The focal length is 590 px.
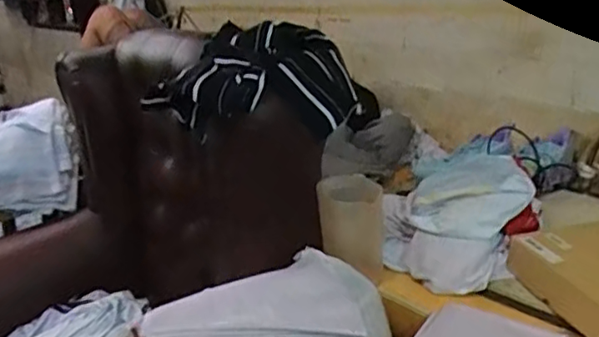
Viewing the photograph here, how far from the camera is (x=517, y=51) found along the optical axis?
161.6cm

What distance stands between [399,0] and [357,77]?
314 millimetres

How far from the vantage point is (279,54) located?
41.60 inches

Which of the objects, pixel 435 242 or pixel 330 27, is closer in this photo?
pixel 435 242

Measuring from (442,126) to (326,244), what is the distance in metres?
0.81

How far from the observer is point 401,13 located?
1.86m

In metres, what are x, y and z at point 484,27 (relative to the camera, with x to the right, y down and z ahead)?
(0.520, -0.395, 1.669)

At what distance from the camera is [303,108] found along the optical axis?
1.07 metres

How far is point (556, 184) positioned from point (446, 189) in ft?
1.45

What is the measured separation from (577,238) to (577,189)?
396 mm

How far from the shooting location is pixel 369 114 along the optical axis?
6.190 feet

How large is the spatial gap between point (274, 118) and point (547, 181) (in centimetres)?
81.8

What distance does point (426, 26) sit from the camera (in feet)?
5.91

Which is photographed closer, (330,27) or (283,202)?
(283,202)

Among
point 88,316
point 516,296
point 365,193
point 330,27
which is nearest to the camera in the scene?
point 516,296

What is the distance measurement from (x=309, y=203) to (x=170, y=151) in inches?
16.10

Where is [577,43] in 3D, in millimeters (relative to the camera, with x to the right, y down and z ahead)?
(705, -316, 1502)

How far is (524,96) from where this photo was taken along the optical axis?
1631 millimetres

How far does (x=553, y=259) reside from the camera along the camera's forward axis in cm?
101.8

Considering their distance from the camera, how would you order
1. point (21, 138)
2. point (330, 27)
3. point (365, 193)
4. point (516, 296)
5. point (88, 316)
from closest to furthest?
point (516, 296) < point (365, 193) < point (88, 316) < point (21, 138) < point (330, 27)

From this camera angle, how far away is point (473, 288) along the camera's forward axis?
1.08m

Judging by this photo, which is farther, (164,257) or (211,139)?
(164,257)

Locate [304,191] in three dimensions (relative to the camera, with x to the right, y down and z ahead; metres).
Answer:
(0.009, 0.043, 1.123)
